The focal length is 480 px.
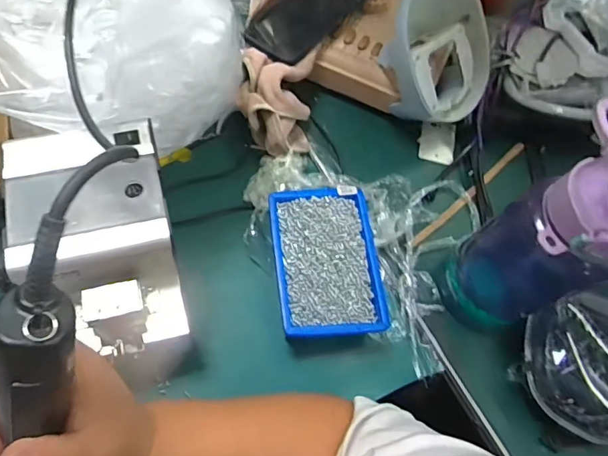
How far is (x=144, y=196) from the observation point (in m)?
0.36

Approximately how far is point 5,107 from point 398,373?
419 millimetres

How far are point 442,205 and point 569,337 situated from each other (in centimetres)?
18.2

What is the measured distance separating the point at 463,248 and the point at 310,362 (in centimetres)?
20.5

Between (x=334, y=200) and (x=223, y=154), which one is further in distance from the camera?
(x=223, y=154)

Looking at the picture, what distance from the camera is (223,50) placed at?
0.36 meters

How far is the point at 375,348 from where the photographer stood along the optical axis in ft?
1.62

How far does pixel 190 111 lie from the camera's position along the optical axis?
40.9cm

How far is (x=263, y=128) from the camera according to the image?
52.5 centimetres

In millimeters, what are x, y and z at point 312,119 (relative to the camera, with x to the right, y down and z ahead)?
(7, -135, 596)

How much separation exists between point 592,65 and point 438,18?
0.20m

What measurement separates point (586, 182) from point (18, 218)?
407 mm

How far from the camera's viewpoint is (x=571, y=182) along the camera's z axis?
0.36m

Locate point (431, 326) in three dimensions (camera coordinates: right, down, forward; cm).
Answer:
(12.5, 10.0, 50.9)

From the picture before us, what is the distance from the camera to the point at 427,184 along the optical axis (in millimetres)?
604

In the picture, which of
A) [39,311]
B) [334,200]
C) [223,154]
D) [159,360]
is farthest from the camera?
[223,154]

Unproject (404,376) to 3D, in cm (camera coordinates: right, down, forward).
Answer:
(9.4, 14.3, 48.4)

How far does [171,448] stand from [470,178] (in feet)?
1.48

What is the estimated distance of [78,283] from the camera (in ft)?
1.16

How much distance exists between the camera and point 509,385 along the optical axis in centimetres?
49.6

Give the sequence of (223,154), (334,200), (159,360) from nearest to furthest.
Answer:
(159,360) < (334,200) < (223,154)

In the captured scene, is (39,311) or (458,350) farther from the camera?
(458,350)

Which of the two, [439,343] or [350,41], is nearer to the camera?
[439,343]
